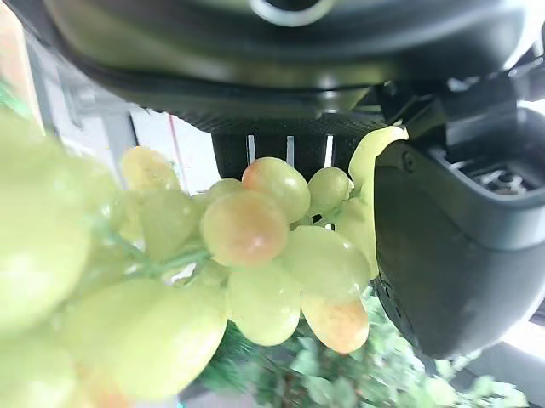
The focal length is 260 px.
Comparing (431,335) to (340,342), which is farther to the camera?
(340,342)

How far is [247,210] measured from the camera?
7.8 centimetres

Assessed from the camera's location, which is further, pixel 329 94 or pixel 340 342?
pixel 340 342

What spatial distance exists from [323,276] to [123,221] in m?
0.063

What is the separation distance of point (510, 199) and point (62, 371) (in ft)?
0.337

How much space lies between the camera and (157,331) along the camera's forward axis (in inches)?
2.81

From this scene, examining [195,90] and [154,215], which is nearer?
[195,90]

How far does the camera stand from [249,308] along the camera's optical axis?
0.266ft

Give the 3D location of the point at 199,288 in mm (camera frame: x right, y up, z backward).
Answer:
(-28, -24, -82)

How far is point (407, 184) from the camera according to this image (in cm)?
6.1

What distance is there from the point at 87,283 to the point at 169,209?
29 millimetres

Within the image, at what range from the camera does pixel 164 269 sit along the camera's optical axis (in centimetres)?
7.9

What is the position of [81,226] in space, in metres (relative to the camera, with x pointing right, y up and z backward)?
(-0.052, -0.003, -0.065)

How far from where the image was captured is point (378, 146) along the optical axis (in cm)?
9.3

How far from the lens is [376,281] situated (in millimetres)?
89

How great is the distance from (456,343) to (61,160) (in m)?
0.113

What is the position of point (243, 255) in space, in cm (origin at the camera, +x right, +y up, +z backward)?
(-1.3, -1.3, -7.8)

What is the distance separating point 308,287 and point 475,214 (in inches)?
1.97

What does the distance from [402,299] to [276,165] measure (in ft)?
0.186

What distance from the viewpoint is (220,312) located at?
0.277 ft

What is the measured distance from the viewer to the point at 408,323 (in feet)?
0.258
